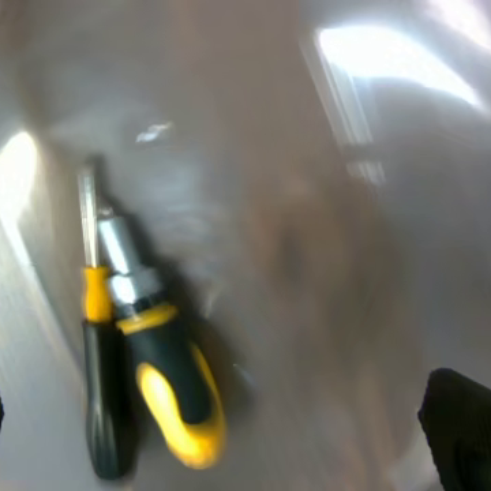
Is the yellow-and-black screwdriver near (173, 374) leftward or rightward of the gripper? left
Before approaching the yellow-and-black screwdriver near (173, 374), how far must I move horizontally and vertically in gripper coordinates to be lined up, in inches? 0.6 left, 2.4 down
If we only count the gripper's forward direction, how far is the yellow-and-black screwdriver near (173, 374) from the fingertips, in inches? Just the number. 3.1
